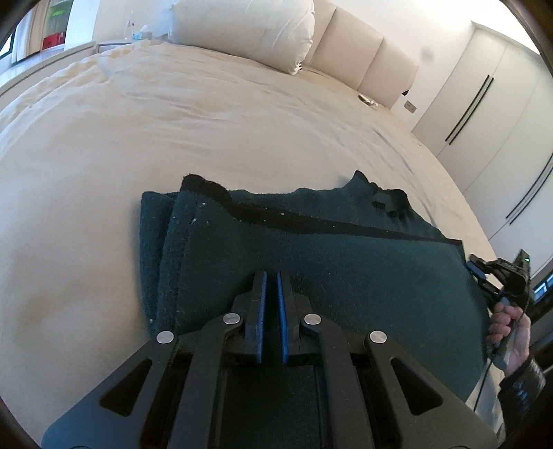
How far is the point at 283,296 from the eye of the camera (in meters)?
0.10

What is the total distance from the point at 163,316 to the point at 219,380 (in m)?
0.06

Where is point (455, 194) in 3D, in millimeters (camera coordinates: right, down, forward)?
(736, -120, 618)

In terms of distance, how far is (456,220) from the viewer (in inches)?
16.10

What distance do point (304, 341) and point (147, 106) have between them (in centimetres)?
25.8

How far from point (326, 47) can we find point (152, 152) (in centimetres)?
151.7

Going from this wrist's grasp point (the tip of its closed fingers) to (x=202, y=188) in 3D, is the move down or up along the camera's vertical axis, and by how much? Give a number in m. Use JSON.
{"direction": "up", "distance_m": 0.060}

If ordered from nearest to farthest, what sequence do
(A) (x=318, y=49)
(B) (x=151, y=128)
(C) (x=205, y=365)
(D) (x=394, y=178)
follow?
(C) (x=205, y=365) → (B) (x=151, y=128) → (D) (x=394, y=178) → (A) (x=318, y=49)

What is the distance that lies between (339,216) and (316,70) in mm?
1366

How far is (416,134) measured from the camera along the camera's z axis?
1.93 metres

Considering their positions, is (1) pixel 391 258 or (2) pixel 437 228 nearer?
(1) pixel 391 258

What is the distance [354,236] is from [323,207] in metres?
0.04

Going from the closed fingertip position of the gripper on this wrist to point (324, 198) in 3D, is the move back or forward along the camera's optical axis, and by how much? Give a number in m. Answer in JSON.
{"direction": "forward", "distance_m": 0.068}

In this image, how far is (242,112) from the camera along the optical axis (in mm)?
251

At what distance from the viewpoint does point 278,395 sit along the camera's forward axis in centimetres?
8.8

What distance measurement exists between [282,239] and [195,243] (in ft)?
0.20

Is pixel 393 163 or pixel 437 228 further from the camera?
pixel 393 163

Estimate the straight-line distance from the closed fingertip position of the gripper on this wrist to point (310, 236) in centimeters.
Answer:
5.1

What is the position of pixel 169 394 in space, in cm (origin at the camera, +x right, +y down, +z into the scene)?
(-3.2, 5.3, 4.5)

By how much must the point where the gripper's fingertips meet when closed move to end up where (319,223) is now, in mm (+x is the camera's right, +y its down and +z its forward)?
(39, -36, 45)

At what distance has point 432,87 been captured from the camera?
1547mm

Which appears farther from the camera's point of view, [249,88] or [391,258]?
[249,88]

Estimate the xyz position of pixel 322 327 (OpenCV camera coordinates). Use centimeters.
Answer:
(1.9, 3.8, 7.2)

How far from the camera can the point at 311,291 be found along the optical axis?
131 millimetres

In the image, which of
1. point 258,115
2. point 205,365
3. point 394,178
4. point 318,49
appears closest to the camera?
point 205,365

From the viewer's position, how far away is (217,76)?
333 mm

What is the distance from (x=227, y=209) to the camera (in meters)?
0.15
